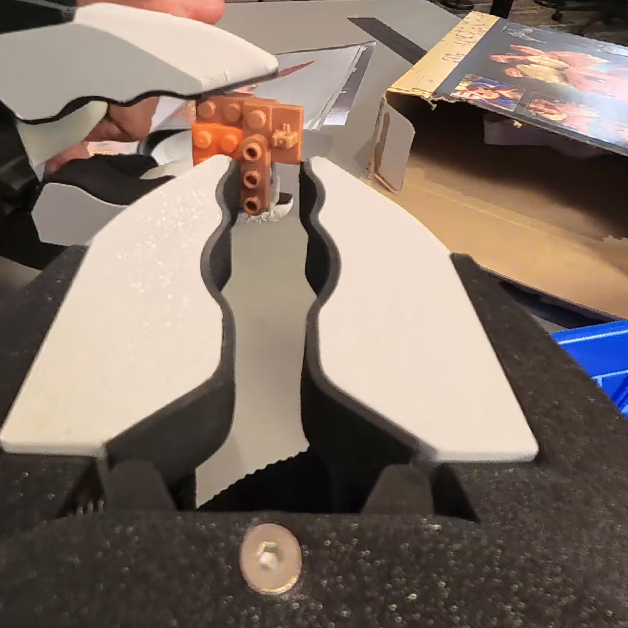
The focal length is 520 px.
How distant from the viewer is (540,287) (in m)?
0.34

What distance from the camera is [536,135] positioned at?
48.5 cm

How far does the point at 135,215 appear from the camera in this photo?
9.8 centimetres

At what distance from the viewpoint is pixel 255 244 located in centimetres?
36.1

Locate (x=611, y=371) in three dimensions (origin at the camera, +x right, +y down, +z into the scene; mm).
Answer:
(116, 18, 228)

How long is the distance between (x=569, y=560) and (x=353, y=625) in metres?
0.03

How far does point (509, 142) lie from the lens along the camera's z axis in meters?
0.49

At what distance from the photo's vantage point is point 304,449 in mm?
273

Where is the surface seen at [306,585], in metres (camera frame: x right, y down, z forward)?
(-0.001, 0.024, 0.056)

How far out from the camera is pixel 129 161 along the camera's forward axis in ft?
0.60

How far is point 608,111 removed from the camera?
400 mm

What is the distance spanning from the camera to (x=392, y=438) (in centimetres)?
7.2

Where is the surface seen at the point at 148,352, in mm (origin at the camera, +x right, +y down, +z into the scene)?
(-24, 4, 76)
